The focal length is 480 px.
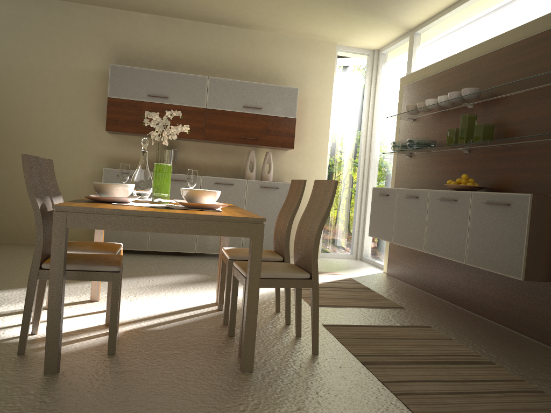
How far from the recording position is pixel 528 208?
3097mm

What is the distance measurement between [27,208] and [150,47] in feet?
8.21

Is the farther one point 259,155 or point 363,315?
point 259,155

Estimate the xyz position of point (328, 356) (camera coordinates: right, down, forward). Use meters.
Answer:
(0.31, 0.87, 2.75)

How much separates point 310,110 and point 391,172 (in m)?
1.40

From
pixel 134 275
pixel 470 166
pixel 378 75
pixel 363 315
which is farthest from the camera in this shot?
pixel 378 75

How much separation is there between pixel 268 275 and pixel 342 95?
465cm

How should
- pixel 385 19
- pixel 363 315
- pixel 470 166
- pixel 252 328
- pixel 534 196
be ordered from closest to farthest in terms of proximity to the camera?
pixel 252 328, pixel 534 196, pixel 363 315, pixel 470 166, pixel 385 19

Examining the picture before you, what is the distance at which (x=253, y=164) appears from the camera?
6.21m

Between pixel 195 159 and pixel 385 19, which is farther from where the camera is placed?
pixel 195 159

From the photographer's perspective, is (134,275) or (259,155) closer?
(134,275)

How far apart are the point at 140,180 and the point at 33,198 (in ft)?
3.09

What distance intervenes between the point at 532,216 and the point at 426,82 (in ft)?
8.13

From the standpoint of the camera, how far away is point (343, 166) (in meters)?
6.80

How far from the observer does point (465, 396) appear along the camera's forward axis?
233 cm

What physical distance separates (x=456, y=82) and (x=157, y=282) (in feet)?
11.2

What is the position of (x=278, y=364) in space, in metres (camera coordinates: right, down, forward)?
(0.02, 0.85, 2.57)

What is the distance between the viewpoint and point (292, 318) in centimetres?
350

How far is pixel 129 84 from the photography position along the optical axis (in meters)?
5.68

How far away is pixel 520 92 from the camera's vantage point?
371 centimetres

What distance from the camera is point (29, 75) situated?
5.75 meters

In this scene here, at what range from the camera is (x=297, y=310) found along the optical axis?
10.0 ft

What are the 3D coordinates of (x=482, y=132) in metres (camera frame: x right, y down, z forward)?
(1.67, -0.60, 3.84)
